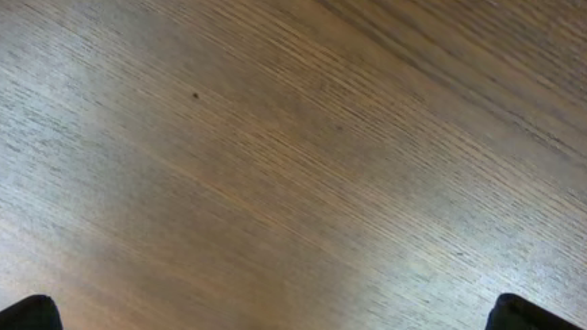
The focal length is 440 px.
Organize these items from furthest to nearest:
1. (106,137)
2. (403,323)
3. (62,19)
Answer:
1. (403,323)
2. (106,137)
3. (62,19)

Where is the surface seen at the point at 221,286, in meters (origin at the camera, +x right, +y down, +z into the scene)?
(-0.044, 0.074, 0.266)

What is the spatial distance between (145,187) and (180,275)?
0.215ft

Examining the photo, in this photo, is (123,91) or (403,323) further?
(403,323)

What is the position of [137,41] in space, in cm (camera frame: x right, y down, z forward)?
(-6.9, -5.4, 19.0)

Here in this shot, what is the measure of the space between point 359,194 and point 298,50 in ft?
0.246

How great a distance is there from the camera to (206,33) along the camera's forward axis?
18.3cm

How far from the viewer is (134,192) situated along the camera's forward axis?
0.239m

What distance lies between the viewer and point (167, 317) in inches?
11.55

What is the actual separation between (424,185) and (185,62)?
0.396 ft

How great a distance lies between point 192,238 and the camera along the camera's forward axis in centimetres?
24.9

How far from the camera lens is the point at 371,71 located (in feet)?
0.586

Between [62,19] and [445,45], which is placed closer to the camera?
[445,45]

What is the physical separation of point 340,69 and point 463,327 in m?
0.165

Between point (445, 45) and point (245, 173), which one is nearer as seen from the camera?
point (445, 45)

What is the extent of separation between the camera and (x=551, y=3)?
0.154 meters

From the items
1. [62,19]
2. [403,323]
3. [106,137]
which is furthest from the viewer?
[403,323]

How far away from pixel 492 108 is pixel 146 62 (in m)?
0.149

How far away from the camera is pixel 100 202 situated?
24.8 cm

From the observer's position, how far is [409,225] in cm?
21.6

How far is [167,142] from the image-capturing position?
0.710ft

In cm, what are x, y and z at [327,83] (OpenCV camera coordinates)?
(1.4, -3.4, 18.5)

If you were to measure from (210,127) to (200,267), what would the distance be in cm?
9.6
